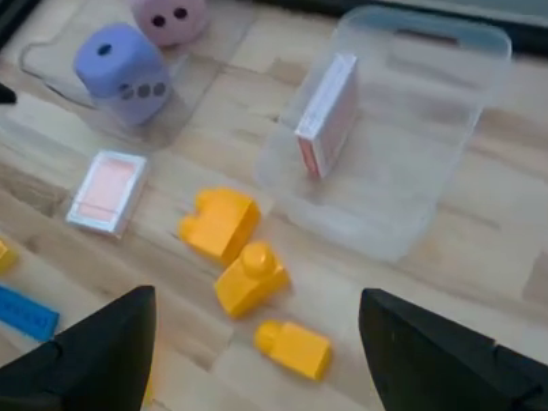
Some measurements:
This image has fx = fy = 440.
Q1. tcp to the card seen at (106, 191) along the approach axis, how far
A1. 368 millimetres

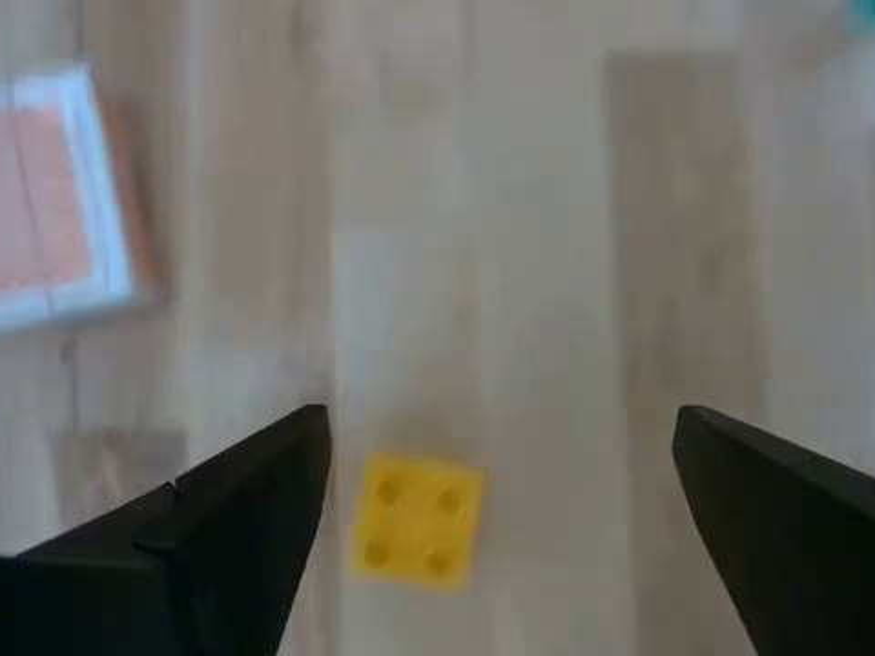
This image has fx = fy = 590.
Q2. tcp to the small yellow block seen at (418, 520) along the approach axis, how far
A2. 33 millimetres

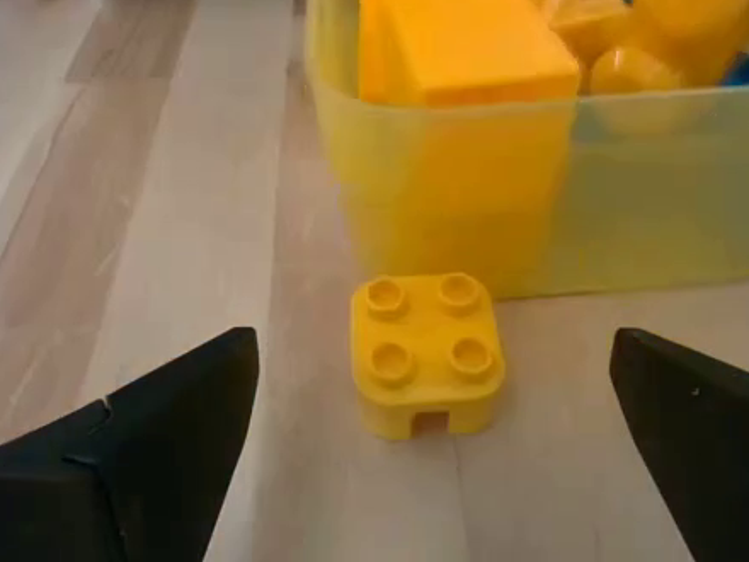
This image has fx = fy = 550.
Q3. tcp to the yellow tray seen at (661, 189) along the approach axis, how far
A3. 20 millimetres

